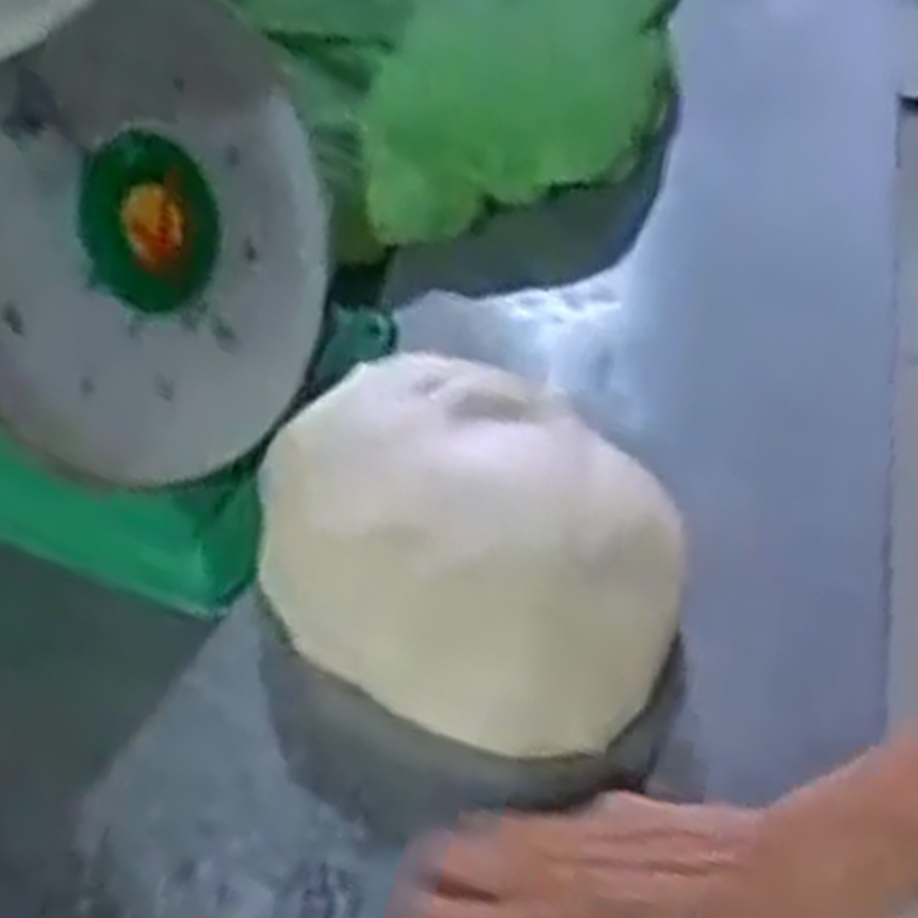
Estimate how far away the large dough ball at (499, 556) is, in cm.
64.6
